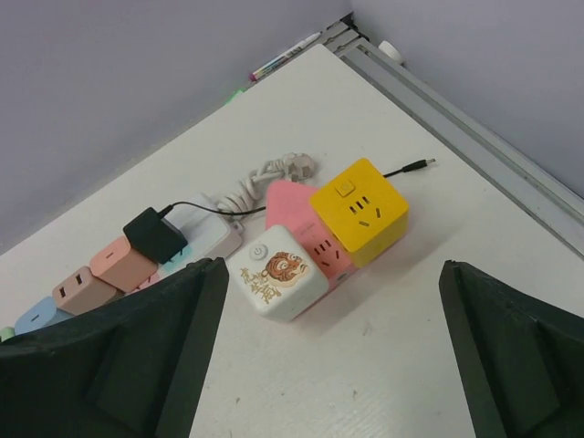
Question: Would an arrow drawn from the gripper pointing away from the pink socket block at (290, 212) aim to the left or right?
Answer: Right.

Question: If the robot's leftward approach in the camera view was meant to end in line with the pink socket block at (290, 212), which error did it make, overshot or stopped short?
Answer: Stopped short.

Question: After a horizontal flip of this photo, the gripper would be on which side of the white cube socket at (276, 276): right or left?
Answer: Left.

